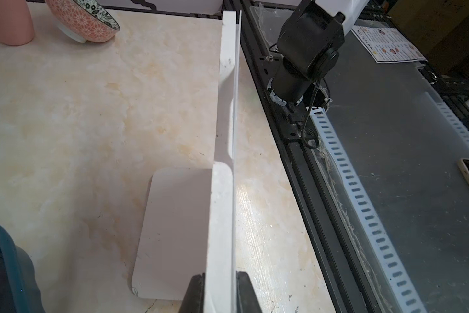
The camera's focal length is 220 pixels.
The dark teal rectangular plastic tray located at <4, 237> appears at a camera distance of 0.182 meters.
To reach the dark teal rectangular plastic tray located at <4, 237>, the hand has to go left.
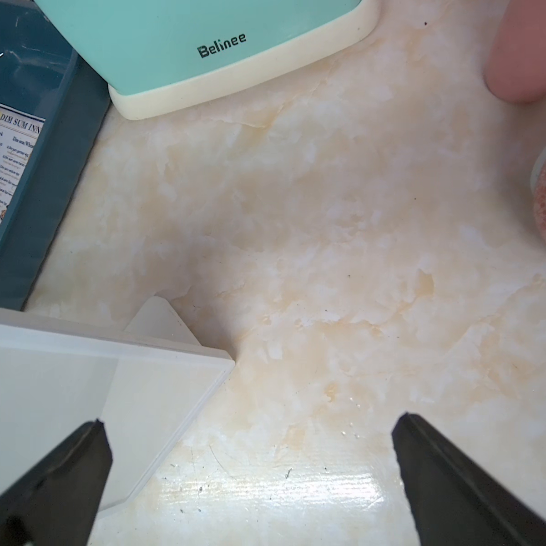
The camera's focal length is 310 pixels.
The mint-green Belinee toaster located at <205, 43> appears at a camera distance of 0.269 meters.
To reach the mint-green Belinee toaster located at <205, 43>, the hand has to go left.
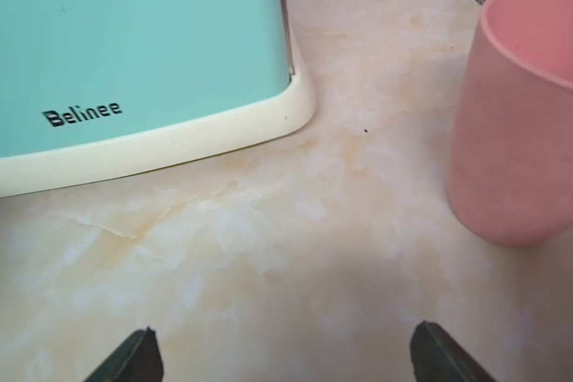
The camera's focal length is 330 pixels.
The pink cup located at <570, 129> appears at a camera distance of 0.117 meters.
To reach the pink cup, the hand has to go right.
